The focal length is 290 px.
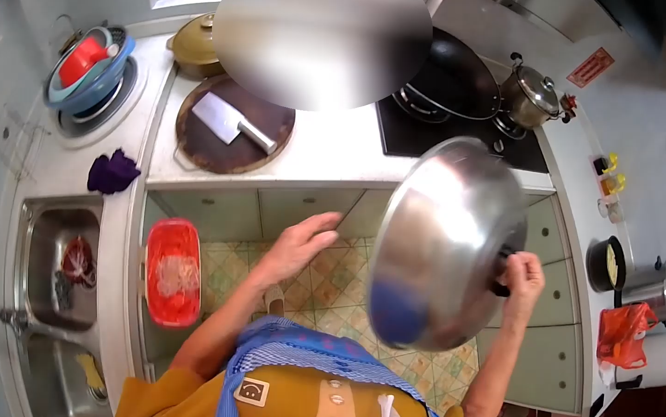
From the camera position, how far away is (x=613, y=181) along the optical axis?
90.9cm

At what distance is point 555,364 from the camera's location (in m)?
0.836

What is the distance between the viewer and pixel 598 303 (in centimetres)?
72.9

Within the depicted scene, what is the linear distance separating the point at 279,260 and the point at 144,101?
2.098ft

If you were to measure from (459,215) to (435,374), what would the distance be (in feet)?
4.469

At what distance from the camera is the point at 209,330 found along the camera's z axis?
340mm

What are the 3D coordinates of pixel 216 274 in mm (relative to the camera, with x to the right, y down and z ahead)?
(-574, 313, 1278)

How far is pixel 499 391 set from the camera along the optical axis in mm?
316

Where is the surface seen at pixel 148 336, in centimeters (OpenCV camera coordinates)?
(-46.0, 30.3, 53.5)

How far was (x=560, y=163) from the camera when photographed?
45.41 inches

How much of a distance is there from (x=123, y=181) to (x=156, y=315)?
33.4cm

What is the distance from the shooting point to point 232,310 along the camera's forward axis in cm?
35.5

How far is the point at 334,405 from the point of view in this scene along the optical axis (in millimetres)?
205

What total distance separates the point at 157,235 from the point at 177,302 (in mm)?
176

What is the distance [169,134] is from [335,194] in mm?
552

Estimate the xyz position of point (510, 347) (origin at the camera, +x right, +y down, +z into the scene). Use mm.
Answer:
(267, 216, 336)

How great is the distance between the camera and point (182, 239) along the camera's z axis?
26.90 inches
